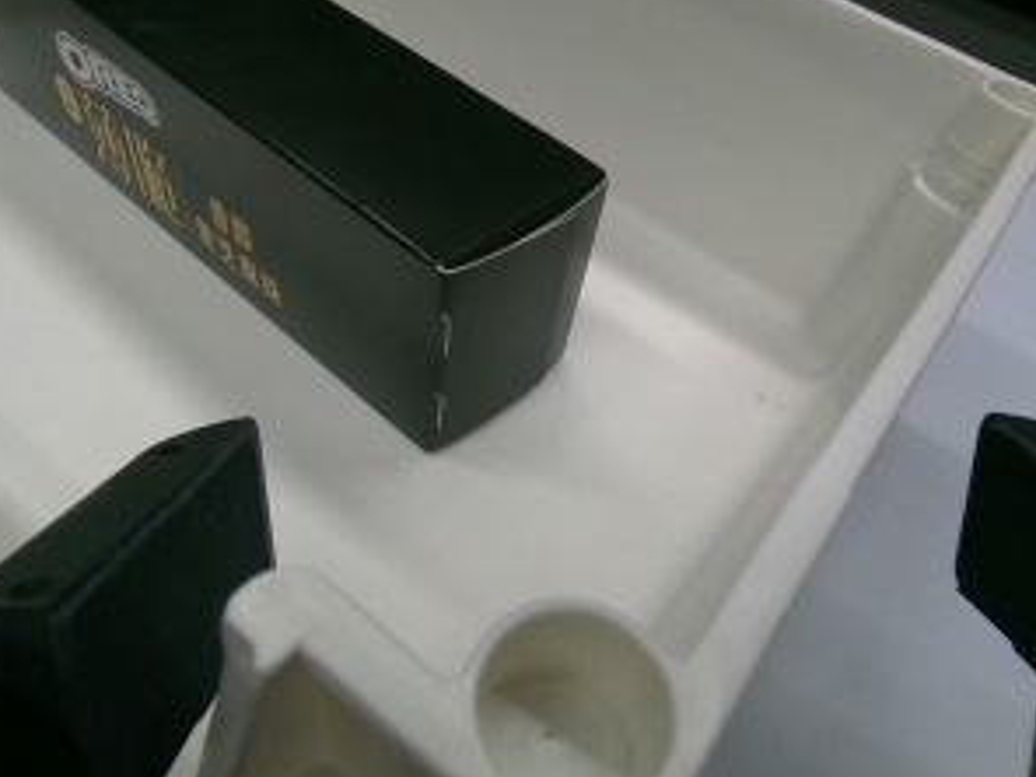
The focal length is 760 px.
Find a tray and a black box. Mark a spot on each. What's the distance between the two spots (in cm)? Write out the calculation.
Tray: pixel (659, 516), depth ≈ 17.2 cm
Black box: pixel (372, 197), depth ≈ 13.7 cm
Difference in the image plane ≈ 8.5 cm
Depth difference = 17.2 − 13.7 = 3.5 cm
Straight-line distance = √(difference in the image plane² + depth difference²) = √(8.5² + 3.5²) = 9.2 cm
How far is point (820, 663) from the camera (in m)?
0.158
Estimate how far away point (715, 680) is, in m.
0.064
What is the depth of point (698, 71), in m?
0.209
